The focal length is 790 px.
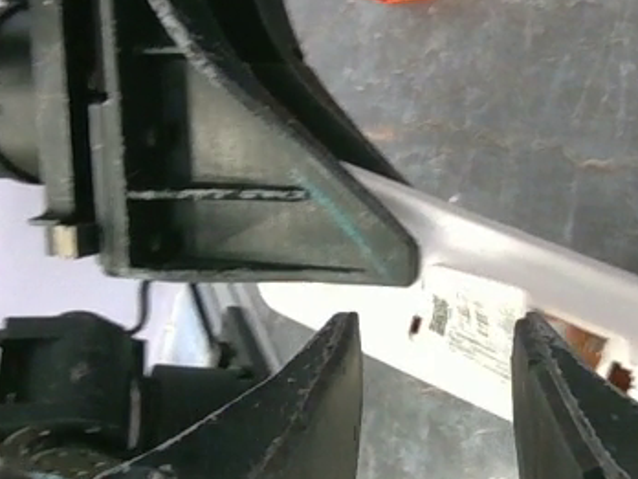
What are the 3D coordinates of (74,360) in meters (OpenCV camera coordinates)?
(-0.130, 0.066, 0.458)

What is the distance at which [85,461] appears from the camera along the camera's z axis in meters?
0.45

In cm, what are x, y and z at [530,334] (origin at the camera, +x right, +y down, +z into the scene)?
(3.5, 1.6, 12.7)

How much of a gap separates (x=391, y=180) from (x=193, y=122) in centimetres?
5.8

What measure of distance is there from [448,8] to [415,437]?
7.67 inches

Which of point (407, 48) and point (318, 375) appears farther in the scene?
point (407, 48)

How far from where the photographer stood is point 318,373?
11.1cm

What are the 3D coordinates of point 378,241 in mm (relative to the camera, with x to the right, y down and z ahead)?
(16, 0, 209)

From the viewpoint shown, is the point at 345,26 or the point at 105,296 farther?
the point at 105,296

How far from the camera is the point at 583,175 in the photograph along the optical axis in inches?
10.00

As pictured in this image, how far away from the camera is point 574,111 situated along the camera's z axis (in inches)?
10.38

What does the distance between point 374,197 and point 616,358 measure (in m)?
0.08

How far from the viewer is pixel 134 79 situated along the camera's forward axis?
8.74 inches

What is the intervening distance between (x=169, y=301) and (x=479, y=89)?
1.641 ft

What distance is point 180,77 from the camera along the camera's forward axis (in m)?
0.23

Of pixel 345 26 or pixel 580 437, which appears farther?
pixel 345 26

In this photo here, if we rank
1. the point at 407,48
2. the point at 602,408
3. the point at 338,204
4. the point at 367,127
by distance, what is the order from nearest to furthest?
the point at 602,408 < the point at 338,204 < the point at 407,48 < the point at 367,127

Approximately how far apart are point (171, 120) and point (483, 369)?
11.0cm

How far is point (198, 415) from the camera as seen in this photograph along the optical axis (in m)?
0.48

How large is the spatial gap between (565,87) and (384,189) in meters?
0.10

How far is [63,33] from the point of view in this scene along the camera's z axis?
0.727 feet

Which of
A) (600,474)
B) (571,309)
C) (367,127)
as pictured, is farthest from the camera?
(367,127)

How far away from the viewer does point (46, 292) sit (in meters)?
0.78
